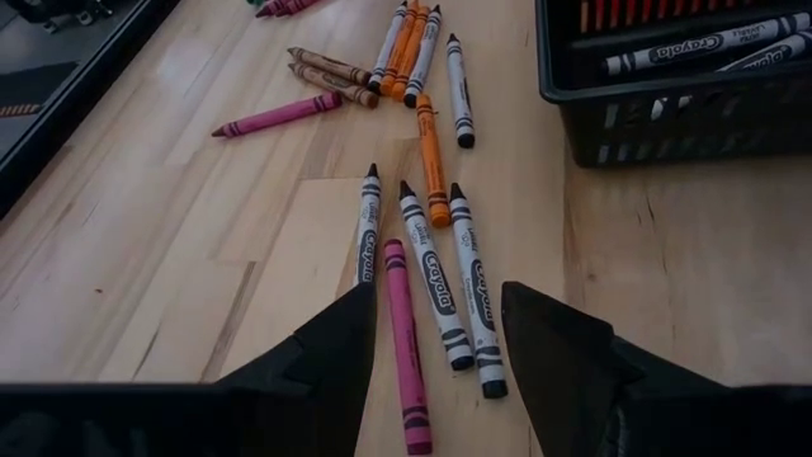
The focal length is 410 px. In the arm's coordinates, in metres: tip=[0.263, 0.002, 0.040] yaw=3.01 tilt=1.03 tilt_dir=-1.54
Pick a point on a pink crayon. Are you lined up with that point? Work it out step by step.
Pink crayon: pixel (406, 343)
Spot straight below the gripper: (471, 359)
Gap right in the picture ≈ -0.024 m
Gap up in the picture ≈ 0.009 m
Picture right, in the arm's axes = (cos(yaw), sin(yaw)) = (cos(3.01), sin(3.01)) = (-0.991, 0.131)
Picture up, in the arm's axes = (-sin(yaw), cos(yaw)) = (-0.131, -0.991)
Move = gap right × picture right + gap up × picture up = -0.024 × (-0.991, 0.131) + 0.009 × (-0.131, -0.991) = (0.023, -0.012) m
Target = tip + move = (0.263, 0.002) + (0.023, -0.012) = (0.286, -0.010) m
Length of the move = √(0.023² + (-0.012)²) = 0.026 m
Lined up (within 0.02 m)? 0.026 ≥ 0.02, so no
